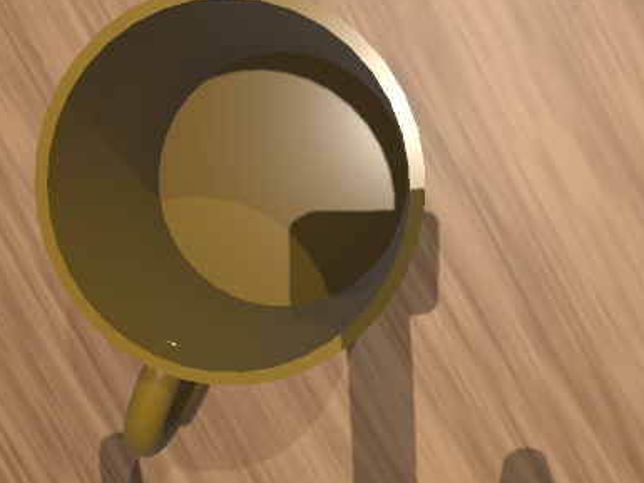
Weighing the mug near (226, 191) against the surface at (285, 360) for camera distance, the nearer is the surface at (285, 360).
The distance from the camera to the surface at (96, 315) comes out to 0.168 m.
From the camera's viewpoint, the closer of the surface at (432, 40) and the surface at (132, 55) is the surface at (132, 55).
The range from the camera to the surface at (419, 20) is 0.238 m.
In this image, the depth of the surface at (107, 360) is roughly 0.258 m.
